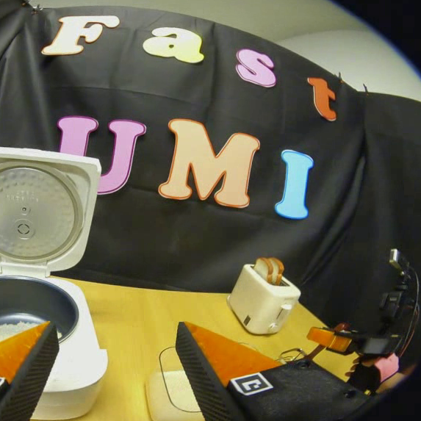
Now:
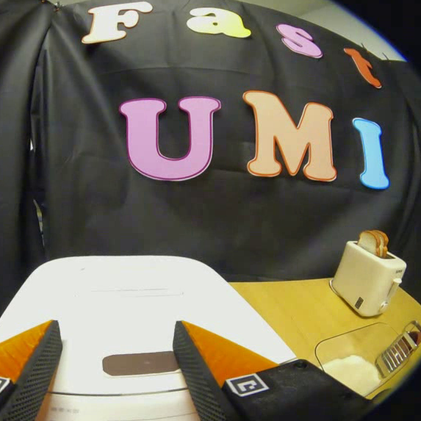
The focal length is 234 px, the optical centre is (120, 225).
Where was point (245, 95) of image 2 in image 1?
[171, 122]
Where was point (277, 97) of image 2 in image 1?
[203, 126]
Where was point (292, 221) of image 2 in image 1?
[198, 239]
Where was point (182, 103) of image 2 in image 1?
[111, 125]
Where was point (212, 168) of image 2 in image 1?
[129, 187]
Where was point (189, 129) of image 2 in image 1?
[113, 150]
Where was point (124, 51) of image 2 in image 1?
[74, 67]
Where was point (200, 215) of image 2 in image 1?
[112, 227]
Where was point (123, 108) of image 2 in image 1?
[61, 123]
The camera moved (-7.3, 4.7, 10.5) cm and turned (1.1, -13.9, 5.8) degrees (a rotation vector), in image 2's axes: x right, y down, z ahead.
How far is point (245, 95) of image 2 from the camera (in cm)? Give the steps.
Match in image 1: (171, 122)
Lens distortion: too large to triangulate
Depth ≈ 49.7 cm
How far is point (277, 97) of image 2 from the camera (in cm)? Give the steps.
Match in image 1: (203, 126)
Lens distortion: too large to triangulate
Depth ≈ 46.8 cm
